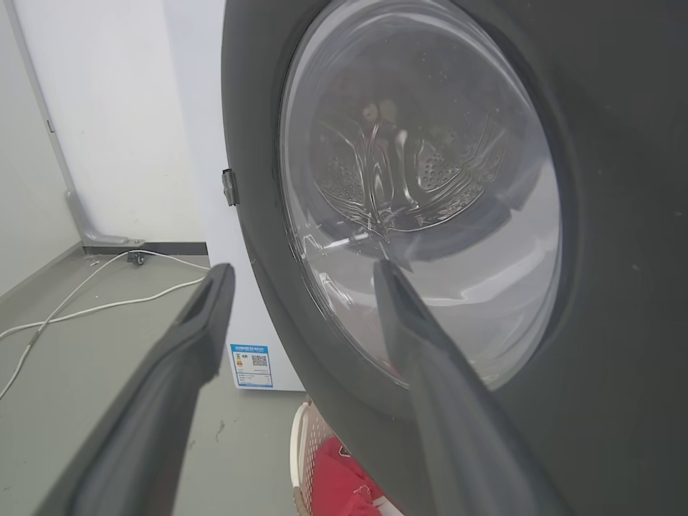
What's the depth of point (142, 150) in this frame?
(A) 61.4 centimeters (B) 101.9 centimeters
B

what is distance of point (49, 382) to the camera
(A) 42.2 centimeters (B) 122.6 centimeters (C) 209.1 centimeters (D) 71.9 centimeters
D

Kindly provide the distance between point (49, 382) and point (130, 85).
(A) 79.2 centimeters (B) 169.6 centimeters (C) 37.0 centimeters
A

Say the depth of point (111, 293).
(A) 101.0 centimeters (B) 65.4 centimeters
A

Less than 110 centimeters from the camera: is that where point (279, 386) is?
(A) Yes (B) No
A

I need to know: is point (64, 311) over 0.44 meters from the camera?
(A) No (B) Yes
B

